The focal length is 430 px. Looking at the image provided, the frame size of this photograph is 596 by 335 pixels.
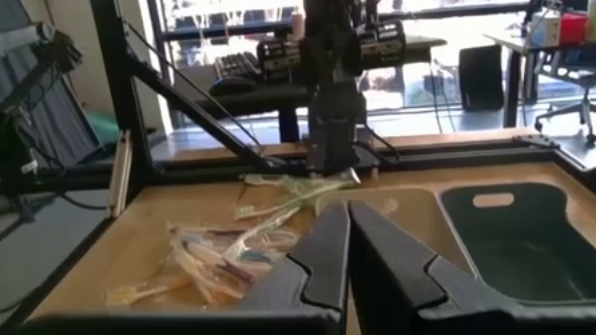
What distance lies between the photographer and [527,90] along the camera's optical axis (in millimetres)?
3222

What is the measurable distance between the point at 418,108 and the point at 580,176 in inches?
119.63

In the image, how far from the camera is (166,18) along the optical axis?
362.4 centimetres

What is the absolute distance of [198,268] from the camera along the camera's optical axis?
49.0cm

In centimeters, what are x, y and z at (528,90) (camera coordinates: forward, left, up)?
(322.3, -176.9, 59.5)

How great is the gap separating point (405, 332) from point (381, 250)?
1.6cm

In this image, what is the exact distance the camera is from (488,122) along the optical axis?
3.186m

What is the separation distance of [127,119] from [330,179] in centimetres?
35.8

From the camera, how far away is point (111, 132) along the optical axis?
11.637 feet

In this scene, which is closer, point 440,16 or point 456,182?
point 456,182

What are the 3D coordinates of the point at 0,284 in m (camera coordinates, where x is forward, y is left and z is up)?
(2.015, 1.343, -0.529)

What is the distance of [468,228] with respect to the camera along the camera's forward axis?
0.512 meters

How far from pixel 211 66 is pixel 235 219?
3.025ft

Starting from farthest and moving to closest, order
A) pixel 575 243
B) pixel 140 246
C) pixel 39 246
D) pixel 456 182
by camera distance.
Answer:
pixel 39 246, pixel 456 182, pixel 140 246, pixel 575 243

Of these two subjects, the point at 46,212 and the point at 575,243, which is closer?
the point at 575,243

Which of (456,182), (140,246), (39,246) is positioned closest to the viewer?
(140,246)

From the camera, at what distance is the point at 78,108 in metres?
3.251

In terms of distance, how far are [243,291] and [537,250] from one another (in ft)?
1.102

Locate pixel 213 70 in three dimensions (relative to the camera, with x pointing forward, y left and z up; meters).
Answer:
(1.390, 0.273, 0.316)

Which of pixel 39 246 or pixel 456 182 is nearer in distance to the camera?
pixel 456 182

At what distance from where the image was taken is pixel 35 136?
32.63 inches

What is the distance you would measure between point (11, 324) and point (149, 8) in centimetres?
351.3

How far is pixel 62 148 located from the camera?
3014mm
